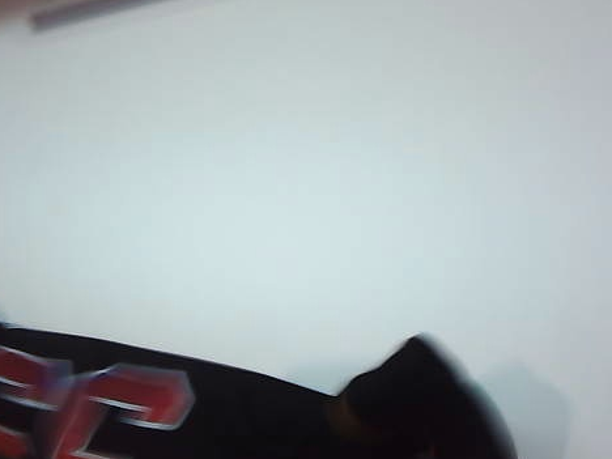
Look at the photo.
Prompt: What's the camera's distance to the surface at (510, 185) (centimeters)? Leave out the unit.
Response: 26.7

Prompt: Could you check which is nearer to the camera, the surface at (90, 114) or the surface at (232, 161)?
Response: surface at (232, 161)

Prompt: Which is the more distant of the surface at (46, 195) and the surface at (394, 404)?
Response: surface at (46, 195)

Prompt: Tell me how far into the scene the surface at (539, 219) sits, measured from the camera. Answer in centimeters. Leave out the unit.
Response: 25.4

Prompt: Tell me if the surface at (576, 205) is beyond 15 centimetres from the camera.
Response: Yes

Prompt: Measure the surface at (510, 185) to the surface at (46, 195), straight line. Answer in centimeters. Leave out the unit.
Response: 32.5

